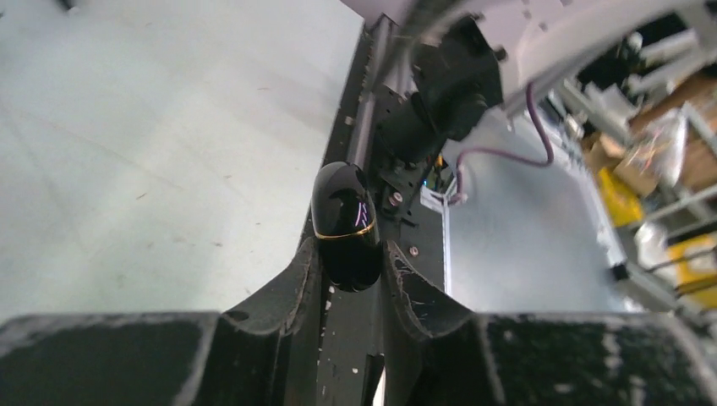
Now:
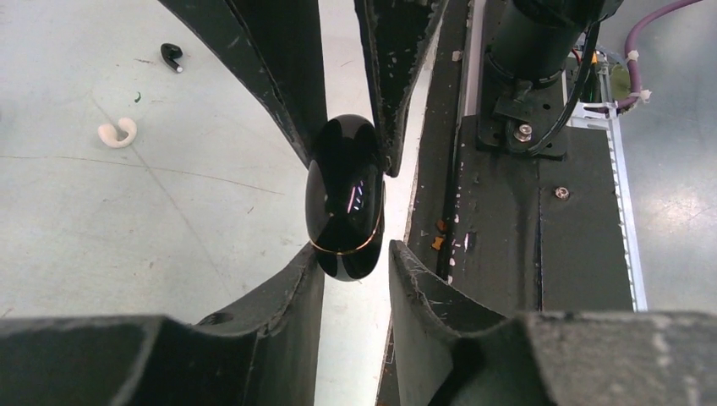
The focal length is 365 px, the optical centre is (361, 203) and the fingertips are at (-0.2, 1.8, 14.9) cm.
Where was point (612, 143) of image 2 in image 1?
[444, 224]
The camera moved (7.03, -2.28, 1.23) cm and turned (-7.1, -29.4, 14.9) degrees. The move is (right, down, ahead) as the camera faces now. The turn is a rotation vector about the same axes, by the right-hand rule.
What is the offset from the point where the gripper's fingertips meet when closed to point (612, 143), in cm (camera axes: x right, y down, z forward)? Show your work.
Same point in image 1: (444, 224)
Lens distortion: small
Without the rotation = (444, 224) rotated by (7.1, 29.4, -14.9) degrees = (688, 118)
Parallax in x = 688 − 612 = 76 px
Pixels from centre = 688 − 361 = 327 px
Depth = (focal length × move right − pixels from centre × move ahead) ÷ parallax = (365 × 7.03 − 327 × 1.23) ÷ 76 = (2565.95 − 402.21) ÷ 76 = 2163.74 ÷ 76 = 28.5 cm
Right of the camera ≈ 19.9 cm
Down from the camera ≈ -4.8 cm
Offset = (right, down, depth) − fingertips = (19.9, -4.8, 28.5) − (-0.2, 1.8, 14.9) = (20.1, -6.6, 13.6) cm
Between the fingers? no
